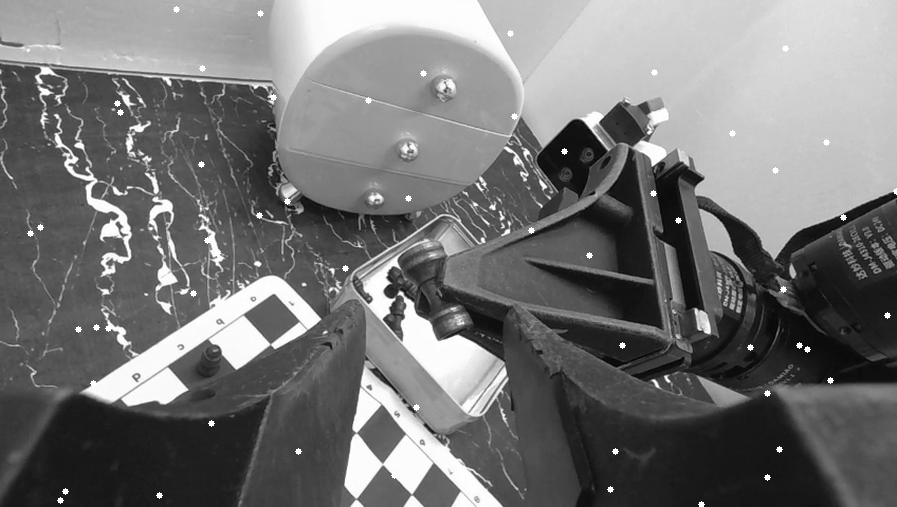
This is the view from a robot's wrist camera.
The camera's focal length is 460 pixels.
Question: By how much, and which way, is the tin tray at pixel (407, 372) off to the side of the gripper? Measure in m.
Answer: Left 0.028 m.

